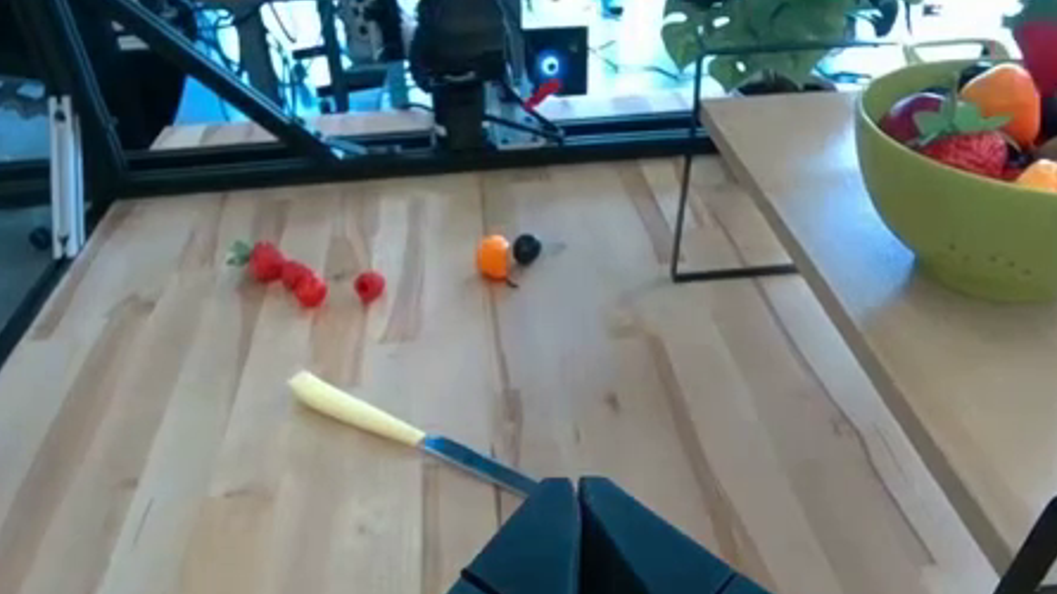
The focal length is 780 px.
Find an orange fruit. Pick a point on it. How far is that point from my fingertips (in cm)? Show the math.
Where the fingertips would meet: at (590, 521), depth ≈ 10.9 cm
Orange fruit: at (1003, 91), depth ≈ 30.8 cm
Ahead = object depth - fingertip depth = 30.8 - 10.9 = 19.9 cm
Right of the fingertips ≈ 18.7 cm
Down from the fingertips ≈ -13.9 cm
Distance = sqrt(ahead^2 + right^2 + down^2) = sqrt(19.9^2 + 18.7^2 + (-13.9)^2) = 30.6 cm
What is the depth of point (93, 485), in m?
0.475
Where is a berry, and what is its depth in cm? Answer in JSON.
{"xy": [312, 288], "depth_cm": 61.3}
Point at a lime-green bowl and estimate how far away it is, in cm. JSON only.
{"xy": [1008, 241], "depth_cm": 29.2}
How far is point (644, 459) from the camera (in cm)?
47.6
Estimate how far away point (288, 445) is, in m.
0.496
